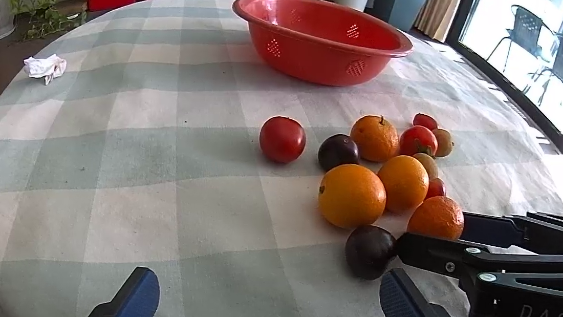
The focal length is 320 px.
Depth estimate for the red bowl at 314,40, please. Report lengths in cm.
Its depth is about 23.2 cm.
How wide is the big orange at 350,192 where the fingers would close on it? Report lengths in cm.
I'd estimate 3.9 cm.
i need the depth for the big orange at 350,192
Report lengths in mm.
168 mm, roughly.
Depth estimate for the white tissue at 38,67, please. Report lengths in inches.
About 8.9 in.
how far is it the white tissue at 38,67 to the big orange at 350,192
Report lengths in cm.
Estimated: 29.5 cm.
